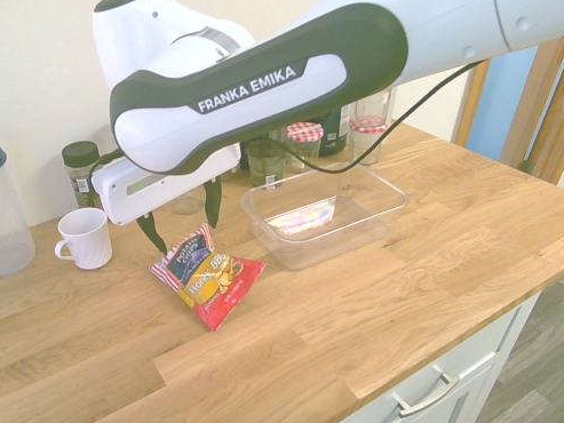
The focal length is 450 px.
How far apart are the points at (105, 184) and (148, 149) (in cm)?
17.1
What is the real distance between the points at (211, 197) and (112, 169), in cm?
16.3
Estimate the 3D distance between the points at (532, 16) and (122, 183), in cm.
41.8
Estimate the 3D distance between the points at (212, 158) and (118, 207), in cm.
14.1
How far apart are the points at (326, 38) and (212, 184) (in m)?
0.369
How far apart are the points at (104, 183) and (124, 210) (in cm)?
4.8
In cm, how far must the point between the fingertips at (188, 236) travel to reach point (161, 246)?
5.2
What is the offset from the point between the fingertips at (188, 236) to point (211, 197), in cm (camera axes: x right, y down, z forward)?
3.5, -5.7, -3.6
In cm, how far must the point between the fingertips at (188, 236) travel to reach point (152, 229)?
7.9
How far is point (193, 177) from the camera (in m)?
0.604
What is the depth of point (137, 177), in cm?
55.5
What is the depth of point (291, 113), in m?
0.323
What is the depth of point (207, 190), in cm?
64.2
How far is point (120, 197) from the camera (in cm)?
55.7
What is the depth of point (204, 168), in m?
0.605
